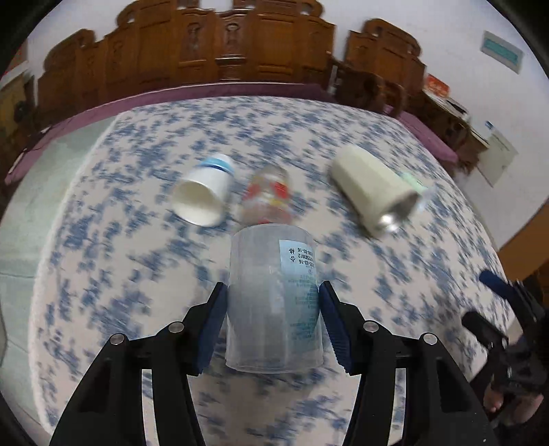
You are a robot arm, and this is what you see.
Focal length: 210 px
Prompt: How wide does the translucent plastic cup @ x=273, y=324 measure?
(a) 9.5 centimetres (b) 18.6 centimetres (c) 4.9 centimetres
Response: c

Prompt: Out of the white paper cup @ x=199, y=199 and the translucent plastic cup @ x=273, y=324, which is closer in?
(a) the white paper cup (b) the translucent plastic cup
Response: b

